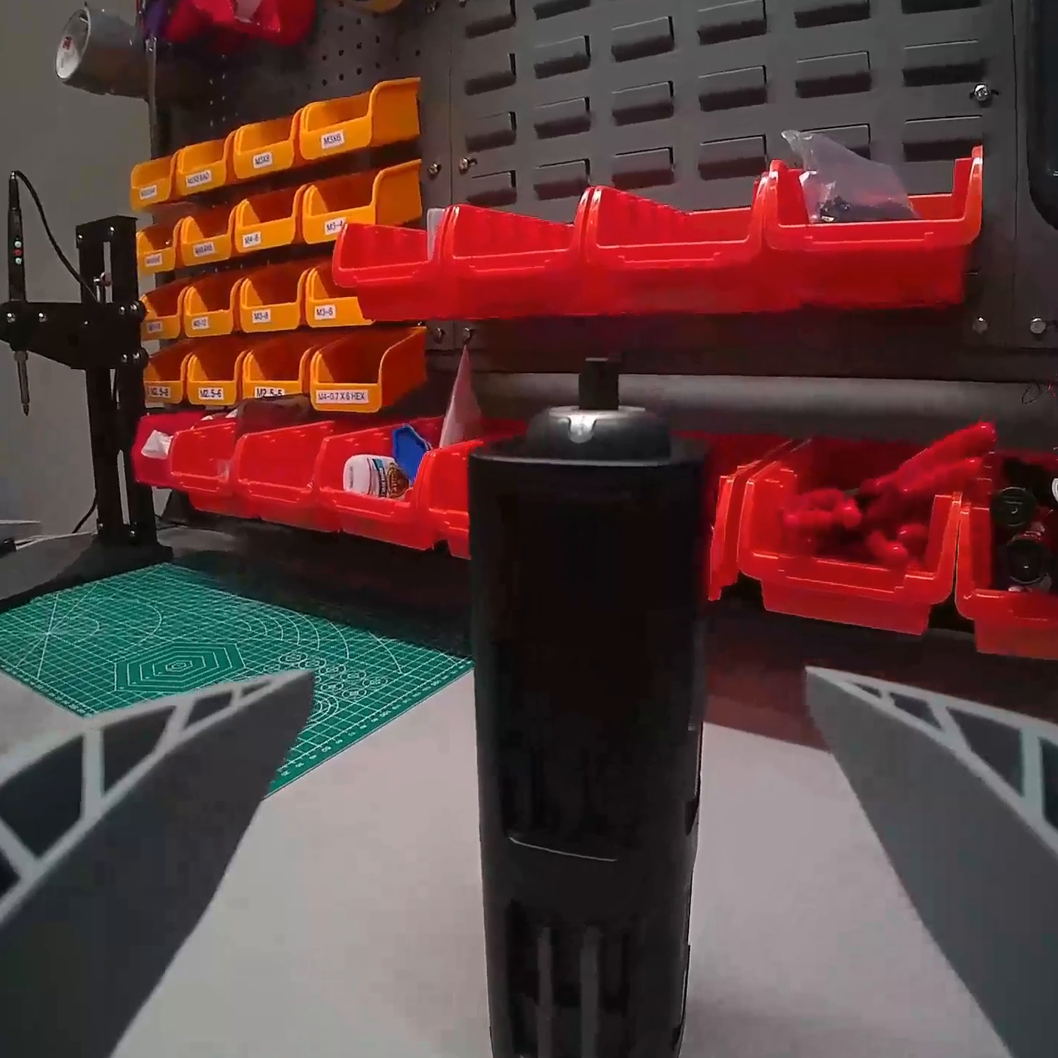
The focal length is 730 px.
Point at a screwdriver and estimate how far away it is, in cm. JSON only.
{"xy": [583, 776], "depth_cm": 17.1}
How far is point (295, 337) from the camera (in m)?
0.732
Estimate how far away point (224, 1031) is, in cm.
21.7
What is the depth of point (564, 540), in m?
0.162
